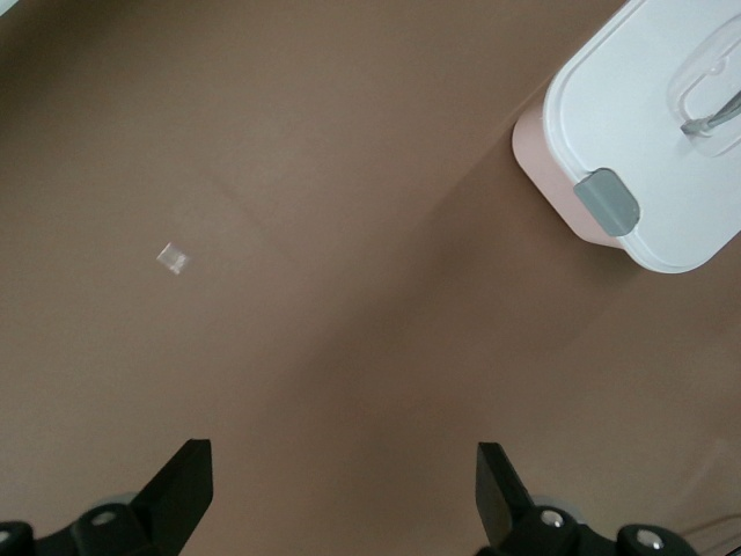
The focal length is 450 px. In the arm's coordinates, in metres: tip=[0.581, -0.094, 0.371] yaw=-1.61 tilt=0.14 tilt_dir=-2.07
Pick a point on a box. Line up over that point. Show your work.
Box: pixel (648, 139)
Going straight down, the gripper lands at: (326, 288)
Gap right in the picture ≈ 0.285 m
Gap up in the picture ≈ 0.149 m
Picture right, in the arm's axes = (cos(yaw), sin(yaw)) = (cos(-1.61), sin(-1.61)) = (-0.039, -0.999)
Picture up, in the arm's axes = (-sin(yaw), cos(yaw)) = (0.999, -0.039)
Move = gap right × picture right + gap up × picture up = 0.285 × (-0.039, -0.999) + 0.149 × (0.999, -0.039) = (0.138, -0.291) m
New position = tip + move = (0.581, -0.094) + (0.138, -0.291) = (0.719, -0.385) m
Distance to move = √(0.138² + (-0.291)²) = 0.322 m
Lined up before the move (within 0.02 m)? 0.322 ≥ 0.02, so no
